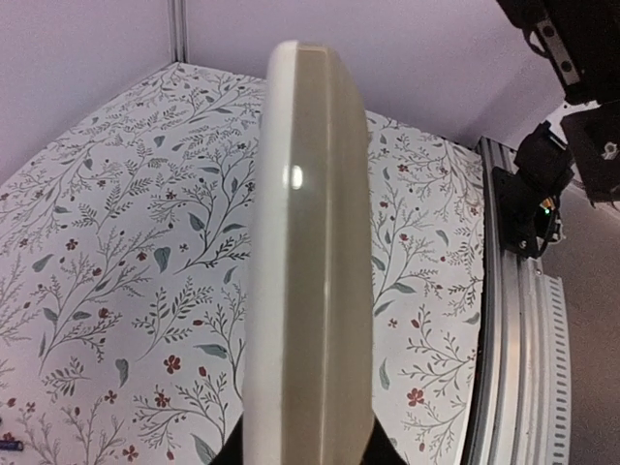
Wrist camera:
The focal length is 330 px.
[request] Between the spot at pixel column 321, row 53 and the spot at pixel column 103, row 402, what's closest to the camera?
[reply] The spot at pixel column 321, row 53.
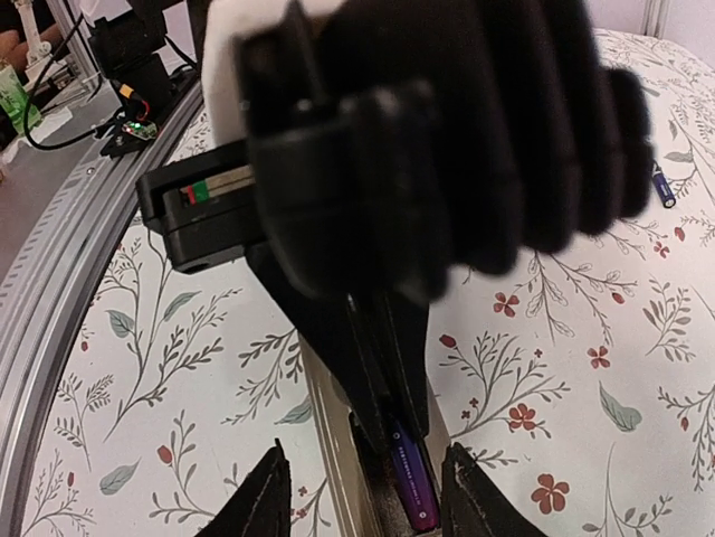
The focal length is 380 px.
[request] Between the spot at pixel column 637, row 225 and the spot at pixel column 560, row 519, what's closest to the camera?
[reply] The spot at pixel column 560, row 519.
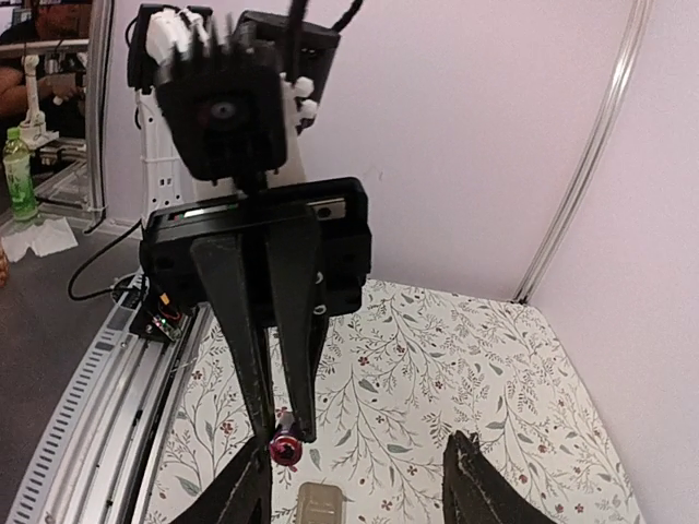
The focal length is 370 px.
[request] Between the spot at pixel column 175, row 377 and the spot at pixel column 74, row 198, what's closest to the camera?
[reply] The spot at pixel column 175, row 377.
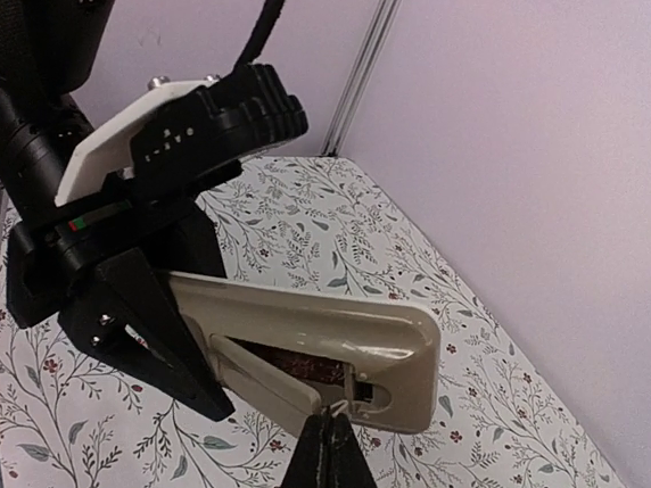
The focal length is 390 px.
[request] Between the spot at pixel column 625, row 245 and the spot at pixel column 511, row 120, what's closest to the camera?
[reply] The spot at pixel column 625, row 245.
